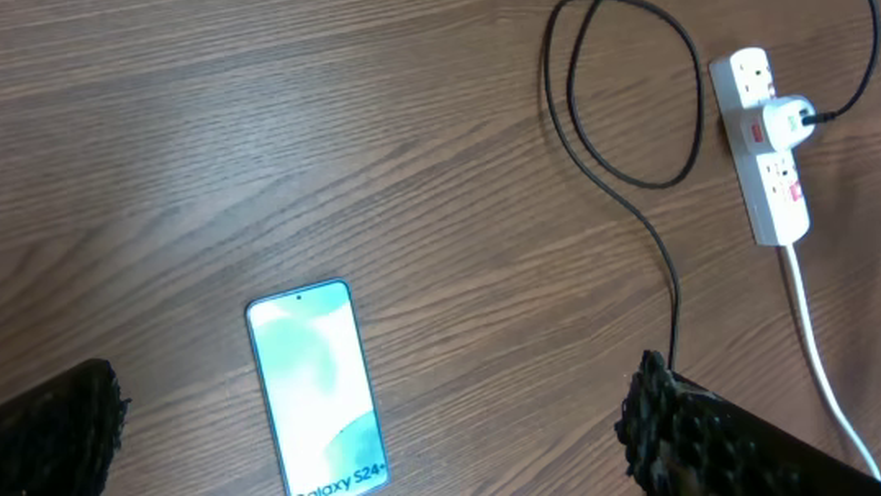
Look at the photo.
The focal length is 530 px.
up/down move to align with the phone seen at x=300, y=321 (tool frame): Down 17 cm
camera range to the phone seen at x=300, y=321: 38 cm
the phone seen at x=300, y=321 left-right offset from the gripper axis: Left 6 cm
